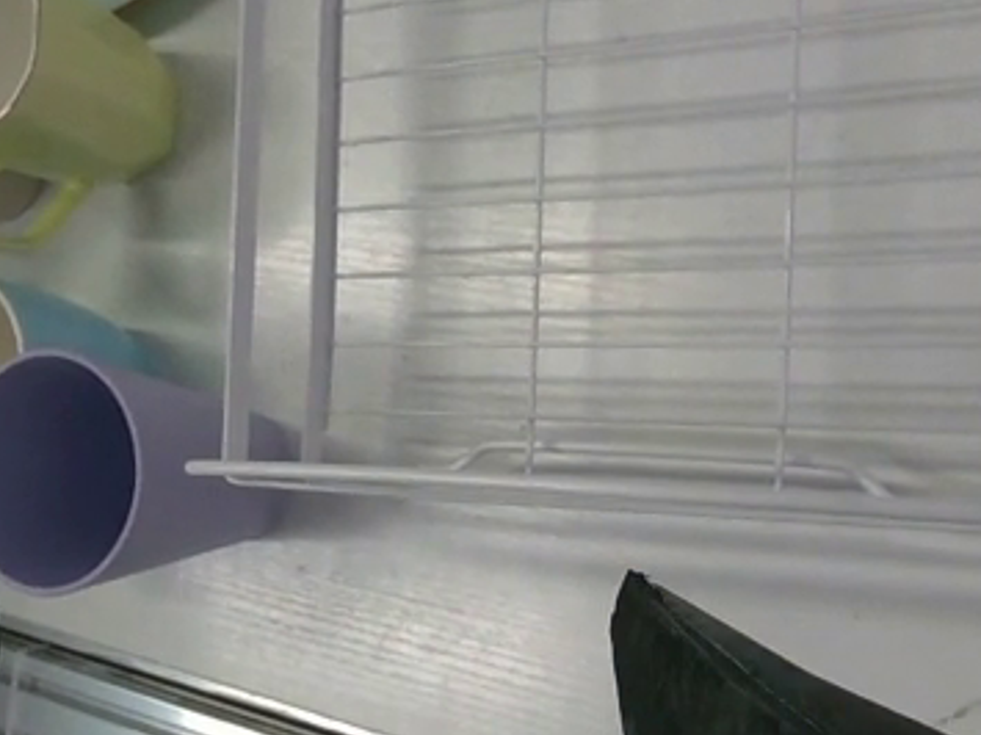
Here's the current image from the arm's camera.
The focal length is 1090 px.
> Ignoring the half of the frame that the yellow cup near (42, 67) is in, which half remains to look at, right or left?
right
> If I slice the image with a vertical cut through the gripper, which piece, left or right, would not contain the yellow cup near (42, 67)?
right
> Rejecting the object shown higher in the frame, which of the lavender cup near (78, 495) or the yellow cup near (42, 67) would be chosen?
the lavender cup
